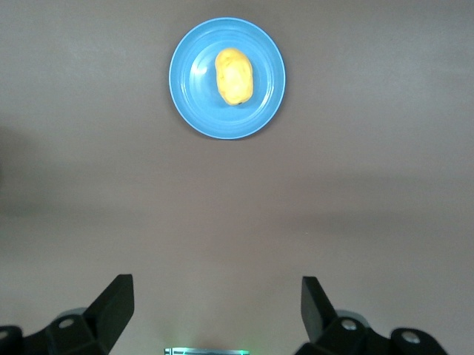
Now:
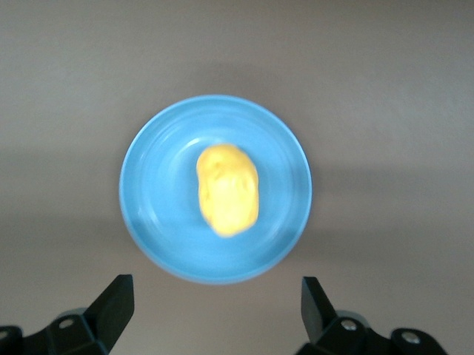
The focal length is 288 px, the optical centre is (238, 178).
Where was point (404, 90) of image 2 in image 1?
[344, 15]
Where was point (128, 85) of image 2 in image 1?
[173, 13]
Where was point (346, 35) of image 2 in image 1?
out of view
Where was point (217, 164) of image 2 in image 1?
[227, 58]
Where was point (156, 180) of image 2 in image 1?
[190, 73]
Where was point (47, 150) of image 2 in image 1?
[123, 56]
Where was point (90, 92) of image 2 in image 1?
[149, 18]
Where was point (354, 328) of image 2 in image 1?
on the gripper
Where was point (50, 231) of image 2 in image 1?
[124, 109]
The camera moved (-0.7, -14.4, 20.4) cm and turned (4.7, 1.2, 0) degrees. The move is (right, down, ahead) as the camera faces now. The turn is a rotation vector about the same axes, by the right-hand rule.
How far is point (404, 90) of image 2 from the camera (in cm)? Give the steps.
Same point in image 1: (344, 15)
Lens distortion: small
Without the rotation = (344, 15) rotated by (-4.7, -1.2, 0) degrees = (333, 46)
Disparity in x = 333 − 404 = -71 px
Pixels from centre = 333 − 238 = 95 px
Depth = (focal length × move right − pixels from centre × move ahead) / disparity = (288 × (-0.7) − 95 × 20.4) / (-71) = (-201.6 − 1938) / (-71) = -2139.6 / (-71) = 30.1 cm
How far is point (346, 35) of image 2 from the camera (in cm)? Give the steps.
Same point in image 1: out of view, so can't triangulate
Depth ≈ 29.5 cm
